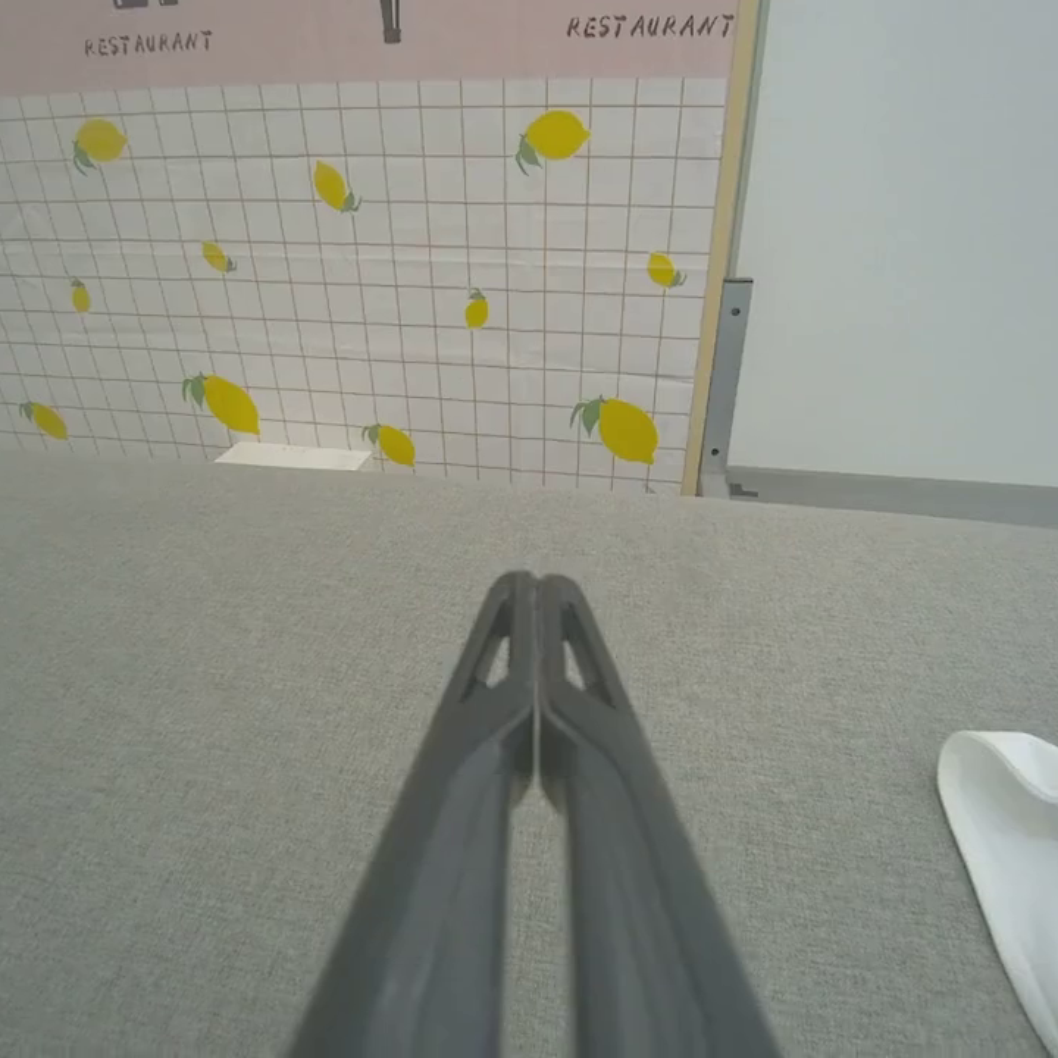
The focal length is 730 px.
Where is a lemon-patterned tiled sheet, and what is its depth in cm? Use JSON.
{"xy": [375, 266], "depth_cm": 94.7}
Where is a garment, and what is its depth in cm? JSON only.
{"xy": [1048, 817], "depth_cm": 25.2}
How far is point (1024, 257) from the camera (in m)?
0.920
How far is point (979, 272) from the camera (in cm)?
93.9
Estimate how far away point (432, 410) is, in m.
1.034
